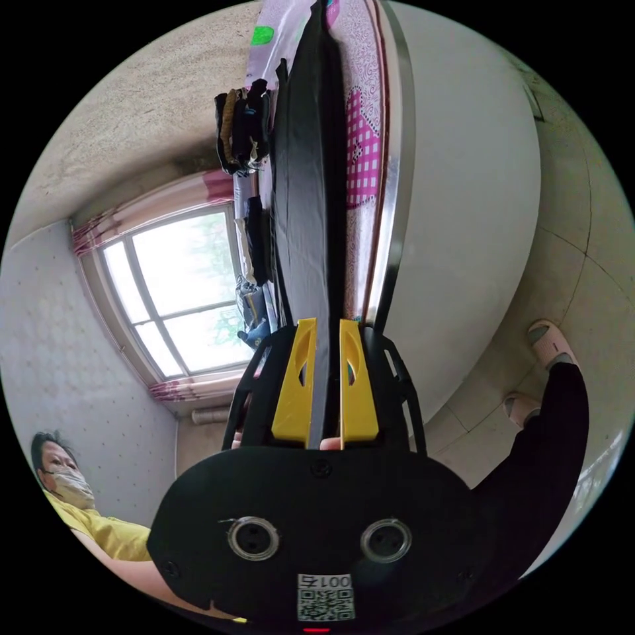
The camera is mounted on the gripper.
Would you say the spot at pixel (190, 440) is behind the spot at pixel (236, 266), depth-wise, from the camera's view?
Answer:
yes
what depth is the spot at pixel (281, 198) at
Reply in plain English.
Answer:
About 0.41 meters from the camera.
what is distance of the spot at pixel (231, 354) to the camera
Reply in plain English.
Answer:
Roughly 2.84 meters from the viewpoint.
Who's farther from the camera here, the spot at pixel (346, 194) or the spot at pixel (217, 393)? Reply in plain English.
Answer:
The spot at pixel (217, 393) is the more distant one.
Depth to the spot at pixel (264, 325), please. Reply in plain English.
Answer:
Around 1.59 meters.
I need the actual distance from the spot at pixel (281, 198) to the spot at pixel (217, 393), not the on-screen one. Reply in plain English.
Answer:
3.05 meters or so.
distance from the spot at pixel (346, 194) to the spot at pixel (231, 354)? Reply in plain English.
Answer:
About 3.13 meters apart.
